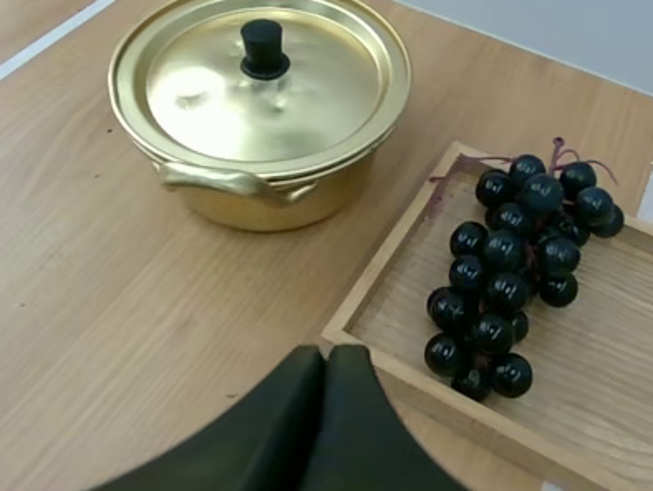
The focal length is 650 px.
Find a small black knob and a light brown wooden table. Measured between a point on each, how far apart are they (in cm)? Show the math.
Small black knob: pixel (262, 47), depth ≈ 34.8 cm
Light brown wooden table: pixel (35, 261), depth ≈ 36.3 cm
Offset across the image ≈ 17.8 cm
Depth offset = 36.3 - 34.8 = 1.5 cm
Straight-line distance = √(offset across the image² + depth offset²) = √(17.8² + 1.5²) = 17.9 cm
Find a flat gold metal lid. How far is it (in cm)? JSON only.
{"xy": [201, 93], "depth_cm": 35.4}
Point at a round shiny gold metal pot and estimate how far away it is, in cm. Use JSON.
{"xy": [307, 201], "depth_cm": 36.1}
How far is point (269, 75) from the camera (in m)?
0.359
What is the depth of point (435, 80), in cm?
49.0
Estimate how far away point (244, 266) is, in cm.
37.2
